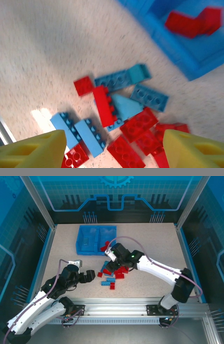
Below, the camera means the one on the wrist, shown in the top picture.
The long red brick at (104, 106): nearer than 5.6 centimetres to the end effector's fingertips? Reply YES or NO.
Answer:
NO
